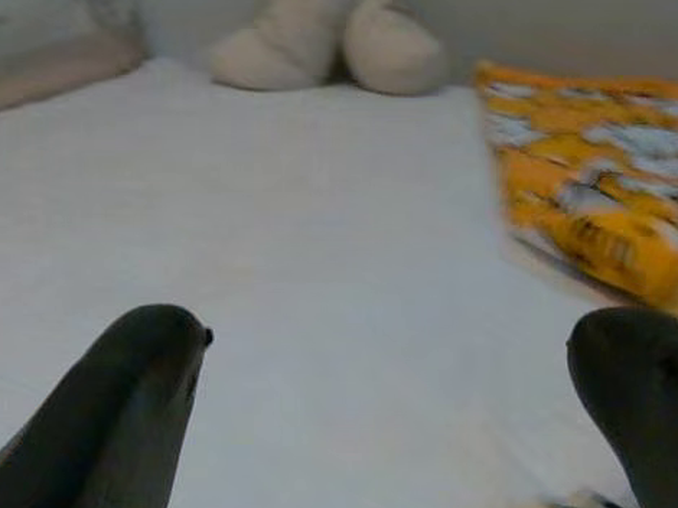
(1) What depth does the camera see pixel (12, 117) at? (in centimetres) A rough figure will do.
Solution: Pixel (12, 117) sits about 95 cm away.
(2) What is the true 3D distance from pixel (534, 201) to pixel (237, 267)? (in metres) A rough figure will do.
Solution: 0.33 m or so.
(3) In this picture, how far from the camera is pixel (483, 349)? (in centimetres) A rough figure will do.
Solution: About 41 cm from the camera.
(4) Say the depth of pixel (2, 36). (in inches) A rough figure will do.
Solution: Looks like 41 in.
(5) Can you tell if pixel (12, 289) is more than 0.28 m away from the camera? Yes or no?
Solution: yes
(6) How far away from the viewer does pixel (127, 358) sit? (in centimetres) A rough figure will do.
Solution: The camera is 8 cm from pixel (127, 358).
